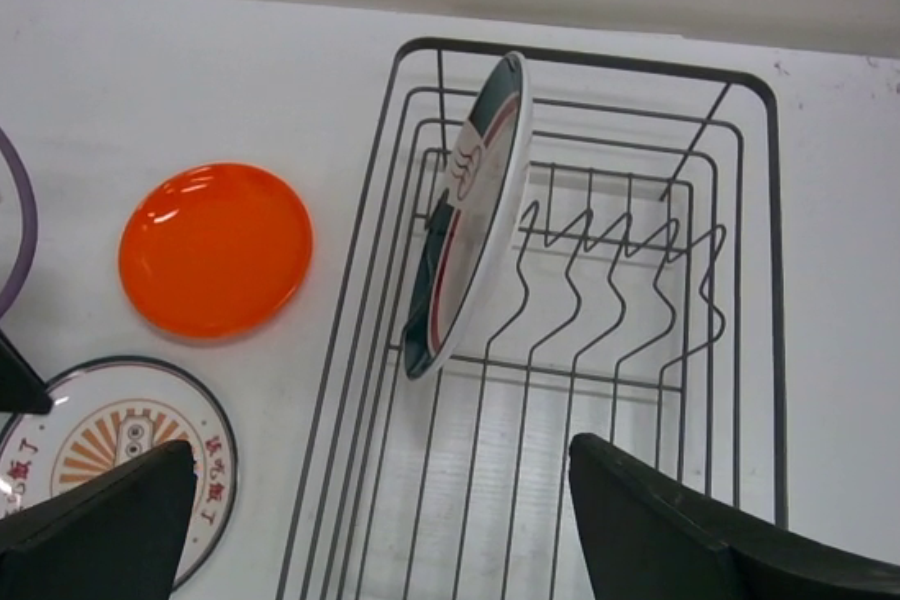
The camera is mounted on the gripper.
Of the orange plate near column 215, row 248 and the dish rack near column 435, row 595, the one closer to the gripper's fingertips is the dish rack.
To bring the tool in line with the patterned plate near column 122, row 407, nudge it left.
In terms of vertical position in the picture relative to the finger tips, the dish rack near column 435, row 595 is further down.
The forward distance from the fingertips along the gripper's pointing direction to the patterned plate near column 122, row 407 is 200 mm.
